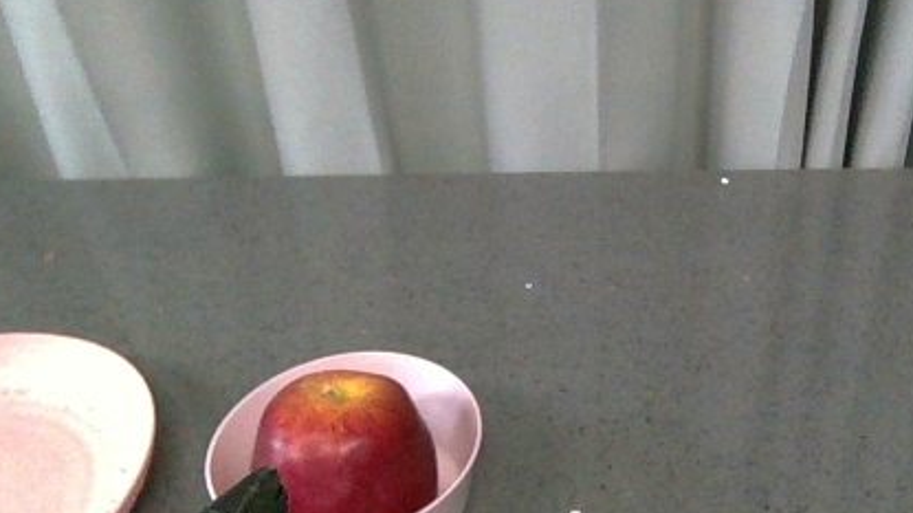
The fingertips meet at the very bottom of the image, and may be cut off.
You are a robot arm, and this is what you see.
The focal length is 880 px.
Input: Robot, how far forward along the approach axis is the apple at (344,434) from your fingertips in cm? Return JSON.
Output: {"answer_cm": 19.9}
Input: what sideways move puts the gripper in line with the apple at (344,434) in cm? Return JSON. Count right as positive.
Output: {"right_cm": -10.2}
